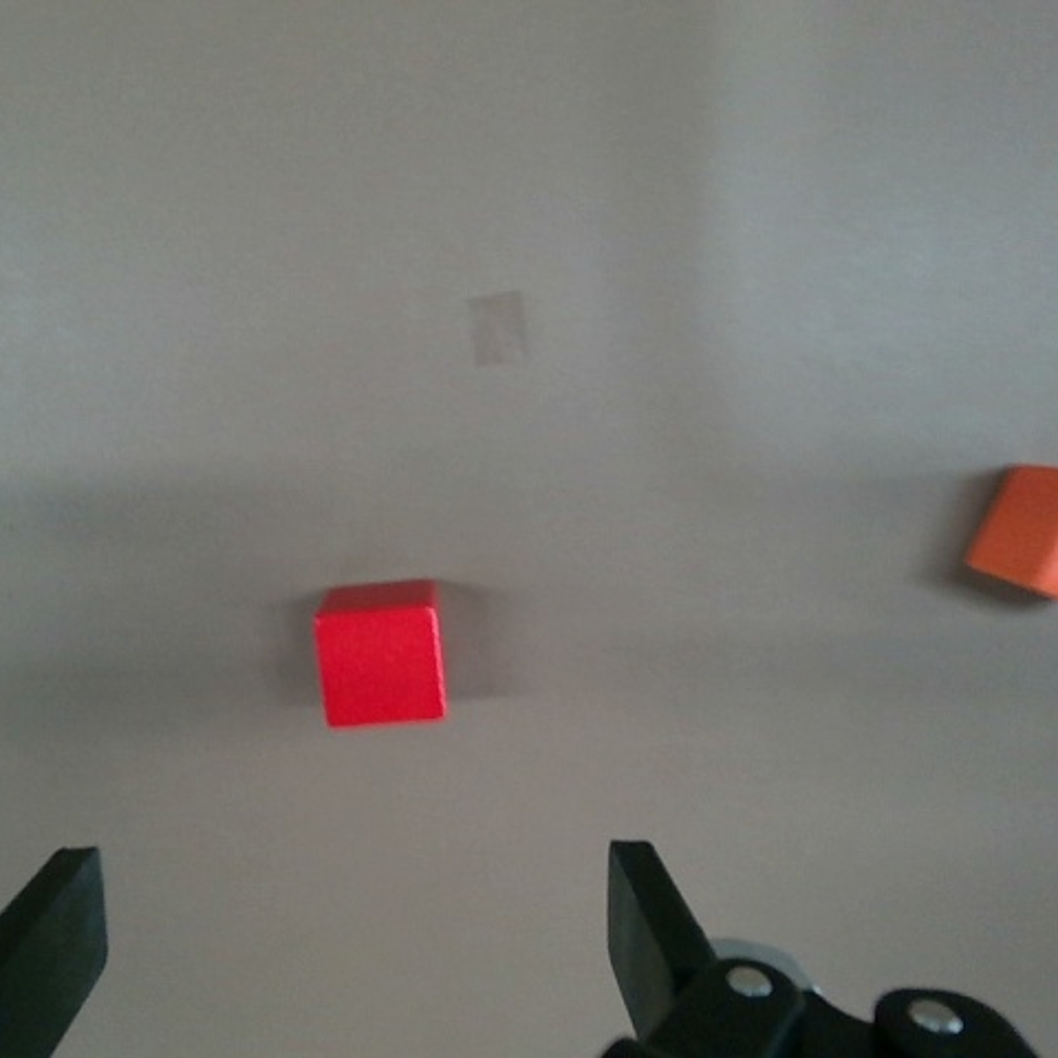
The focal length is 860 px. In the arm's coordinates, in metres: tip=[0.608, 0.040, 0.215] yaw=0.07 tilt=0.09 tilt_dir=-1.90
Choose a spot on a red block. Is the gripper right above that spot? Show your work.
Red block: at (375, 629)
Where the gripper would land: (404, 618)
Offset right in the picture ≈ -0.011 m
Offset up in the picture ≈ -0.004 m
Picture right, in the arm's axes = (cos(yaw), sin(yaw)) = (cos(0.07), sin(0.07)) = (0.998, 0.070)
Picture up, in the arm's axes = (-sin(yaw), cos(yaw)) = (-0.070, 0.998)
Move = offset right × picture right + offset up × picture up = -0.011 × (0.998, 0.070) + (-0.004) × (-0.070, 0.998) = (-0.011, -0.005) m
Target = tip + move = (0.608, 0.040) + (-0.011, -0.005) = (0.597, 0.035) m
Distance to move = √((-0.011)² + (-0.005)²) = 0.012 m
Lined up (within 0.02 m)? 0.012 < 0.02, so yes
